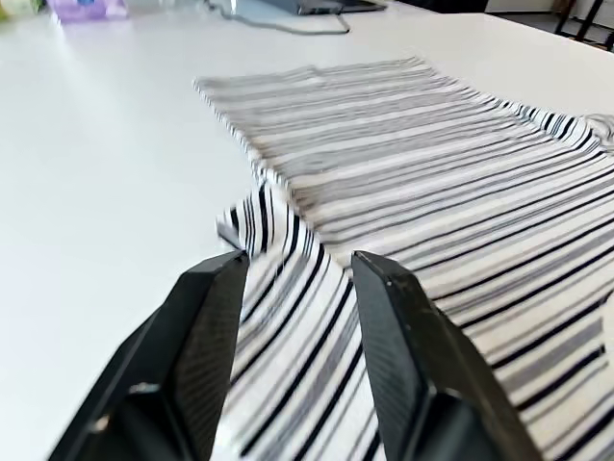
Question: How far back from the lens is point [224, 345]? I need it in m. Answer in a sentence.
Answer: The camera is 0.075 meters from point [224, 345].

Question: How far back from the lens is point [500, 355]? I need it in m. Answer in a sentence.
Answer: The camera is 0.154 meters from point [500, 355].

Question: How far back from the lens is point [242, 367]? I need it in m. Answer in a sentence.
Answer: The camera is 0.144 meters from point [242, 367].

